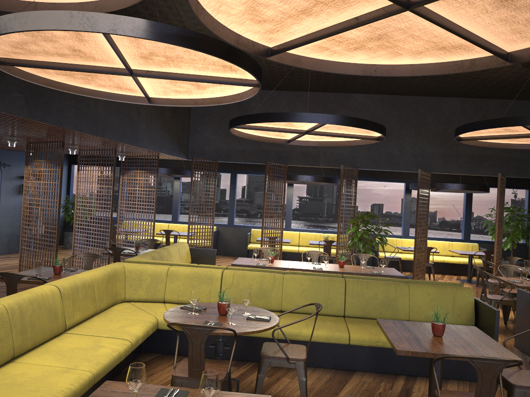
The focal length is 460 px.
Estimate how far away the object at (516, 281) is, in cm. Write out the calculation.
Opposite edges: (507, 279), (523, 282)
Real size ≈ 25.6 cm
Size in pixels = √((523 - 507)² + (282 - 279)²) = 16 px
Distance = focal length · real size / size in pixels = 460 · 25.6 / 16 = 736.0 cm
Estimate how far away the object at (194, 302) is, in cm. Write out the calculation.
Opposite edges: (194, 290), (193, 314)
Real size ≈ 21.8 cm
Size in pixels = √((194 - 193)² + (314 - 290)²) = 24 px
Distance = focal length · real size / size in pixels = 460 · 21.8 / 24 = 417.8 cm
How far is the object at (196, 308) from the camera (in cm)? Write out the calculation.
Opposite edges: (181, 306), (204, 310)
Real size ≈ 22.1 cm
Size in pixels = √((204 - 181)² + (310 - 306)²) = 23 px
Distance = focal length · real size / size in pixels = 460 · 22.1 / 23 = 442.0 cm
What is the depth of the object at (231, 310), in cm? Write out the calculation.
Opposite edges: (231, 297), (231, 325)
Real size ≈ 22.7 cm
Size in pixels = 325 - 297 = 28 px
Distance = focal length · real size / size in pixels = 460 · 22.7 / 28 = 372.9 cm
